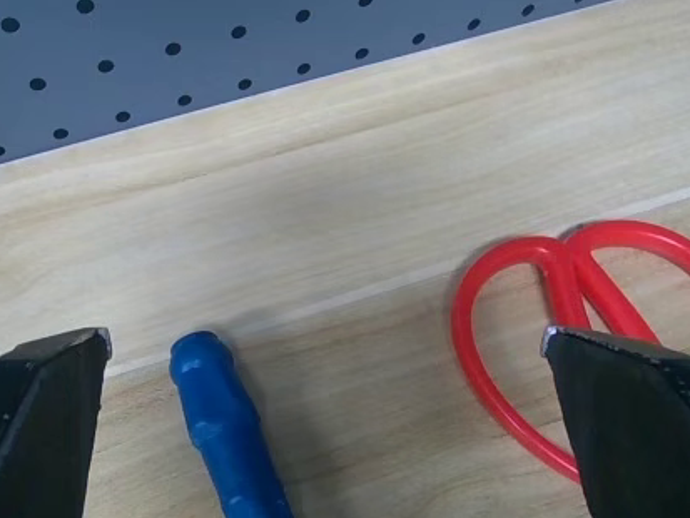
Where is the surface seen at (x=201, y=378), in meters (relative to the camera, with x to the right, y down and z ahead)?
(-0.040, 0.034, 0.181)

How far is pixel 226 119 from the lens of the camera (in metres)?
0.260

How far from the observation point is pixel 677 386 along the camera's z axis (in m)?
0.078

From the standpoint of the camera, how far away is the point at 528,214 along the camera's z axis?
237mm

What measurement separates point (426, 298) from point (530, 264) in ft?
0.120

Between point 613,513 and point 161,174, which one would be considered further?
point 161,174

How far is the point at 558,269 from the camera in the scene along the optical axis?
0.216 metres

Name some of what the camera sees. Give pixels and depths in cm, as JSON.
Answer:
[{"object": "screwdriver", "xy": [243, 483], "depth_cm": 16.8}]

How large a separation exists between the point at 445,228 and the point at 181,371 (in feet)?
0.341

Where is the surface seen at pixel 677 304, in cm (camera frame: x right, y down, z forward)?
(10.5, 1.5, 22.1)

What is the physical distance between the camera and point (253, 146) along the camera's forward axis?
9.97 inches

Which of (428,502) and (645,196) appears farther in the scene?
(645,196)

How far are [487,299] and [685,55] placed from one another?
0.143 meters

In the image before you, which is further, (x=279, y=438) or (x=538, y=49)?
(x=538, y=49)

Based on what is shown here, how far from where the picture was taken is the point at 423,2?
25.9 cm

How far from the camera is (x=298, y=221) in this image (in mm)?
235

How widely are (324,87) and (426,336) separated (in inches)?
4.51

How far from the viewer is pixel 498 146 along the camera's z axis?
0.254 meters
